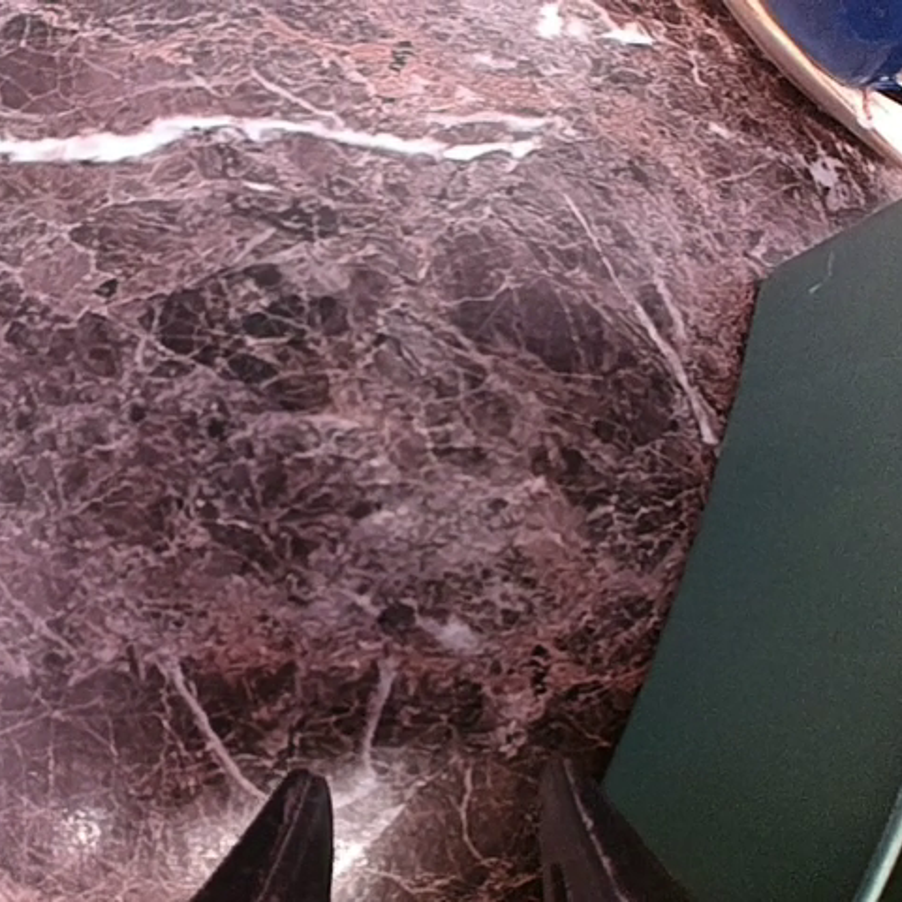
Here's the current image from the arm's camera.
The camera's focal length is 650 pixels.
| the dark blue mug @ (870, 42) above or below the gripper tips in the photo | above |
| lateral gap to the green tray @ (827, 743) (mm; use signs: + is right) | 62 |
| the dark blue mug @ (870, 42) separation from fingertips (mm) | 255 |
